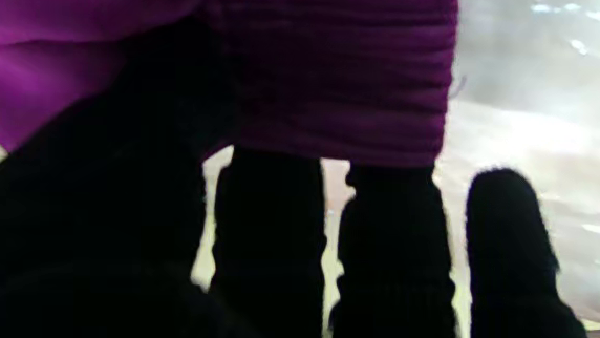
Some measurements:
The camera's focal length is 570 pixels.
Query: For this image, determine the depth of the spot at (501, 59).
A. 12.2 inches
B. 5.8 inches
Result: B.
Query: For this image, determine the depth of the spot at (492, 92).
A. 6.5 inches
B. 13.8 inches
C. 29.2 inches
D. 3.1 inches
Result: A.
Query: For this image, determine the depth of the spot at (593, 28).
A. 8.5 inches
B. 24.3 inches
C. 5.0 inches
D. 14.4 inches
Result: C.
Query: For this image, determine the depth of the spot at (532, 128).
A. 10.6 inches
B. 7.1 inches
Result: B.
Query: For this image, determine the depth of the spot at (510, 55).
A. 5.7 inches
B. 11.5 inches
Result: A.
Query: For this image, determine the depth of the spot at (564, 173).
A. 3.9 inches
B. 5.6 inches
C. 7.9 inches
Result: C.
